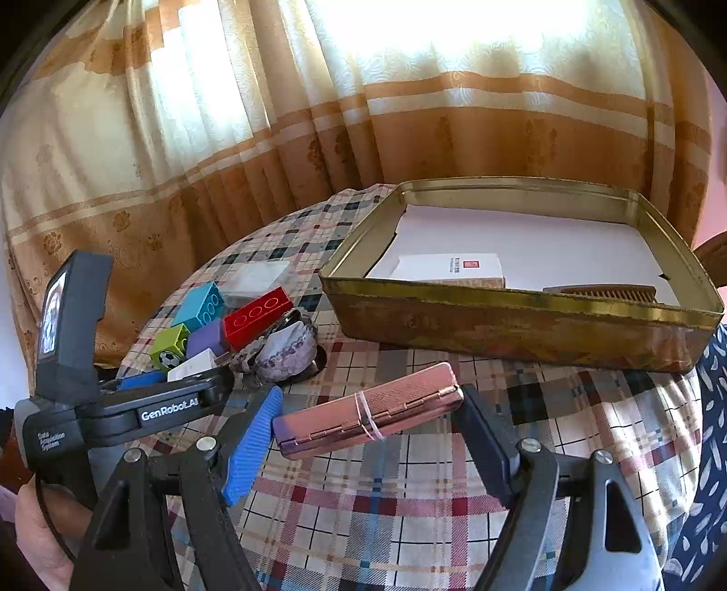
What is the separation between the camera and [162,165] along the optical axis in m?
0.835

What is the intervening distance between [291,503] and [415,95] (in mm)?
593

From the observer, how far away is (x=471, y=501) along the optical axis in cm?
10.1

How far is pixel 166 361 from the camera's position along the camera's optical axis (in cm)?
21.2

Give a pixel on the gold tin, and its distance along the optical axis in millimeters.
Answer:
(522, 313), 128 millimeters

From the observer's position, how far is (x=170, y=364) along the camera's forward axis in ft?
0.702

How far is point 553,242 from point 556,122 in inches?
10.54

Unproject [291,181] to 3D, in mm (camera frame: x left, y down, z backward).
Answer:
(198, -347, -655)

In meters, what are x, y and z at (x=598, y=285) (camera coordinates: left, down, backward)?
(-0.157, -0.019, -0.141)

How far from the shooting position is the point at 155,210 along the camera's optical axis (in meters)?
0.861

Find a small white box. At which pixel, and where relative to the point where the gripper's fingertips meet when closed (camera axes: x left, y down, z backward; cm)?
[450,268], offset (-5.4, -6.6, -4.8)

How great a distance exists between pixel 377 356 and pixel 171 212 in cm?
122.3

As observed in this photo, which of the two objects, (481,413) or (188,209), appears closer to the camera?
(481,413)

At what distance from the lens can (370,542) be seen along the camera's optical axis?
0.096m

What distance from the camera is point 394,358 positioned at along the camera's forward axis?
0.183 meters

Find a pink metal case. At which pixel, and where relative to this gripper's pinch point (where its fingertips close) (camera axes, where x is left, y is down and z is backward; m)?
(368, 411), offset (0.000, -0.001, 0.030)

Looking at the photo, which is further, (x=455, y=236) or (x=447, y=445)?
(x=455, y=236)

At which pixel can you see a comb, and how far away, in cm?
(604,290), 13.9 cm

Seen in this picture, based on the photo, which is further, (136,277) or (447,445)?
(136,277)

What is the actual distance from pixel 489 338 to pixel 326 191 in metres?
0.595

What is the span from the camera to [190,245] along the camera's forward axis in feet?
3.392
